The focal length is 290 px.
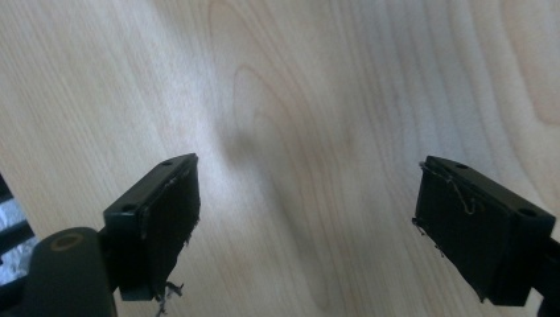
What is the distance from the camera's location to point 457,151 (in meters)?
0.133

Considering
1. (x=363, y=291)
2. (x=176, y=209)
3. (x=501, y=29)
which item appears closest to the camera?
(x=176, y=209)

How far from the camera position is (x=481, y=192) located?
0.235 ft

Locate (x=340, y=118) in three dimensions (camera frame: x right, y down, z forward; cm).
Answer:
(2.8, -1.8, 13.1)

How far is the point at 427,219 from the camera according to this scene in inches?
3.69

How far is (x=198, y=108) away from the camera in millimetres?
131

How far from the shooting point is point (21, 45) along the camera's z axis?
0.126 metres

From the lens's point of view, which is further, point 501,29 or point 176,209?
point 501,29

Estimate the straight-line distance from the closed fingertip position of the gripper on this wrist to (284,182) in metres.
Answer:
0.026

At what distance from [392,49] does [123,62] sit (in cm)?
11.9

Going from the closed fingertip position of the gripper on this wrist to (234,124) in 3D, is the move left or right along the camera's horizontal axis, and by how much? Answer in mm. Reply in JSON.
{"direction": "left", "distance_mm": 30}

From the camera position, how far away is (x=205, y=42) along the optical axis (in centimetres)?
12.6

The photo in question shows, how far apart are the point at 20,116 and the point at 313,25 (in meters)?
0.140

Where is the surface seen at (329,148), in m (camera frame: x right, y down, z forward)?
(0.023, -0.004, 0.134)

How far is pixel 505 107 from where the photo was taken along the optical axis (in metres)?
0.129

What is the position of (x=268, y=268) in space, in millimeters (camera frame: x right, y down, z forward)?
(-5, 56, 146)

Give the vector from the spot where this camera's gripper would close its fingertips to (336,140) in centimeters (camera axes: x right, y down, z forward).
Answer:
(1.7, -1.5, 2.1)

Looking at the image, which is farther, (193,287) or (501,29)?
(193,287)

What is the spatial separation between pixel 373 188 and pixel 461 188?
2.36 inches

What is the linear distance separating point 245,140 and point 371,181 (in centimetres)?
6.3

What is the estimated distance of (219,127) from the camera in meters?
0.133

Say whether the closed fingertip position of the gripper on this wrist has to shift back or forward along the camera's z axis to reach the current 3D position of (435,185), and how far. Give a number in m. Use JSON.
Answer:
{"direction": "back", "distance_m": 0.023}

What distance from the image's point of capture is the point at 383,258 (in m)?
0.144

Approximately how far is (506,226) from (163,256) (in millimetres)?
81

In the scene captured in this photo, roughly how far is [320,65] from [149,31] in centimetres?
7.6

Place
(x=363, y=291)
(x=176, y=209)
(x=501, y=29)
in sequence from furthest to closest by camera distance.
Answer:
1. (x=363, y=291)
2. (x=501, y=29)
3. (x=176, y=209)

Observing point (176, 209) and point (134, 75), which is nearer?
point (176, 209)
